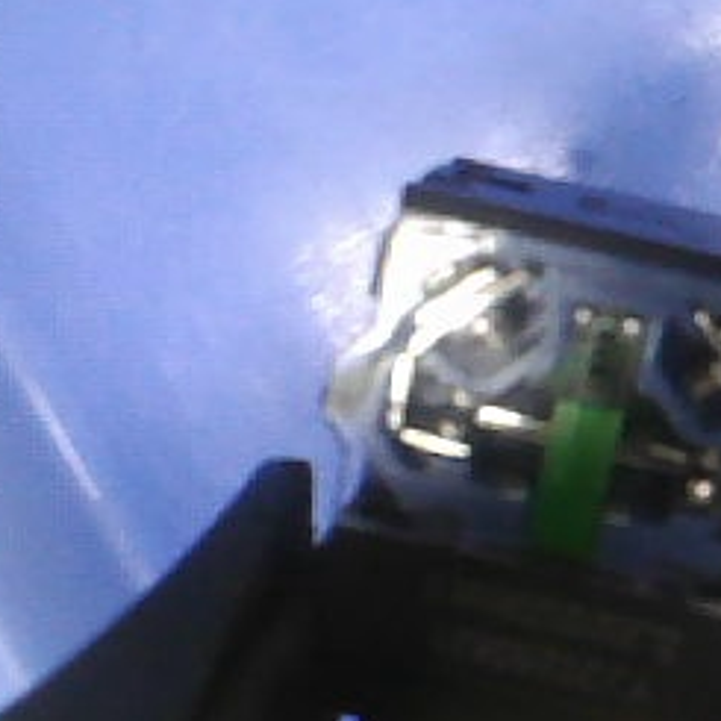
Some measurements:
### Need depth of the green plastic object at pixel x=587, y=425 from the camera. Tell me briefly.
Looks like 11 cm.

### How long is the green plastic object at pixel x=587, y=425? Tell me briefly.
Estimated 2 cm.

